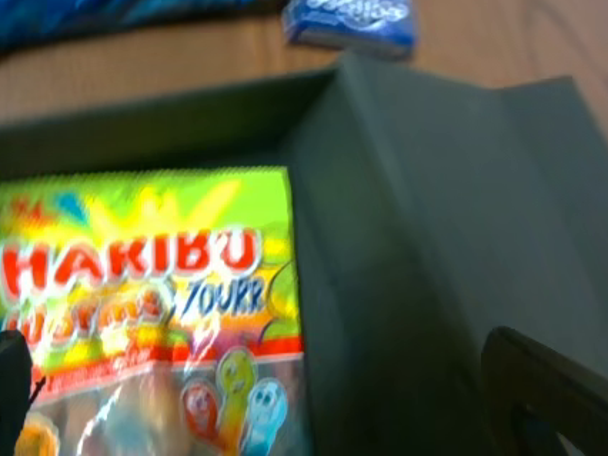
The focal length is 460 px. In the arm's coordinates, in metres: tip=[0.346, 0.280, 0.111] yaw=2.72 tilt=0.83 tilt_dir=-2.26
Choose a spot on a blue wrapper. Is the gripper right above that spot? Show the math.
Blue wrapper: pixel (346, 13)
Spot straight below the gripper: (180, 368)
Error right in the picture ~ 0.083 m
Error up in the picture ~ 0.191 m
Picture right, in the arm's axes = (cos(yaw), sin(yaw)) = (cos(2.72), sin(2.72)) = (-0.912, 0.409)
Picture up, in the arm's axes = (-sin(yaw), cos(yaw)) = (-0.409, -0.912)
Move = error right * picture right + error up * picture up = 0.083 * (-0.912, 0.409) + 0.191 * (-0.409, -0.912) = (-0.154, -0.140) m
Target = tip + move = (0.346, 0.280) + (-0.154, -0.140) = (0.192, 0.140) m
Length of the move = sqrt((-0.154)**2 + (-0.140)**2) = 0.208 m
Lined up (within 0.02 m)? 0.208 >= 0.02, so no
